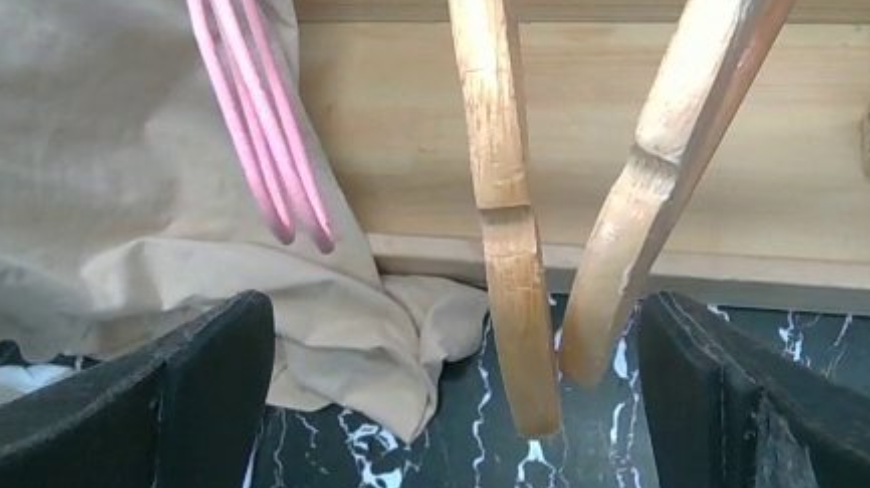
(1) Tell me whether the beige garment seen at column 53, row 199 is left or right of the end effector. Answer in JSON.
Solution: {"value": "left"}
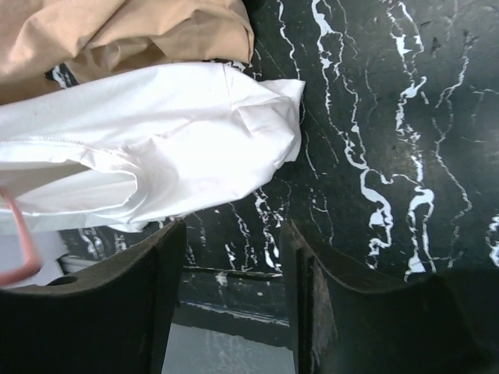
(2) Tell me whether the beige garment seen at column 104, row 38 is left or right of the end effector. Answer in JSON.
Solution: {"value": "left"}
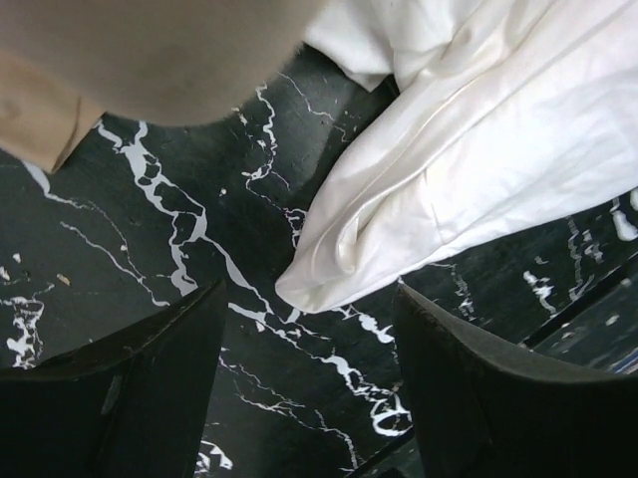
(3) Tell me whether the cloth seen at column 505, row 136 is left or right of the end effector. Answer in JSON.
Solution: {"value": "right"}
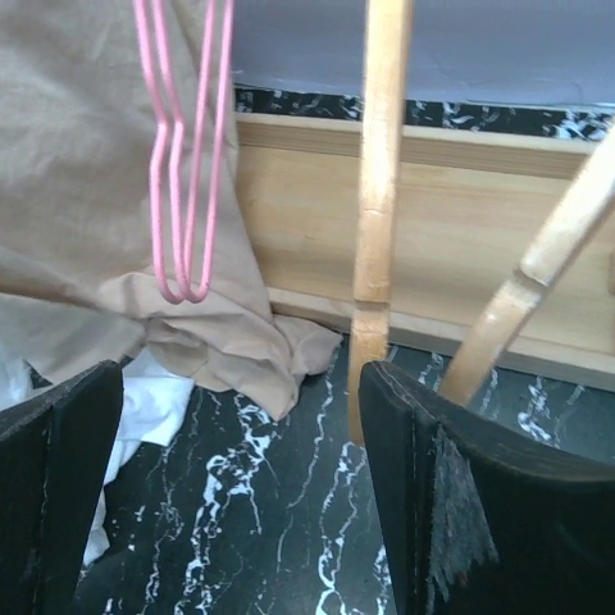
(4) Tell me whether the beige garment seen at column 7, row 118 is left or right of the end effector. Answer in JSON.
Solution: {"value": "left"}
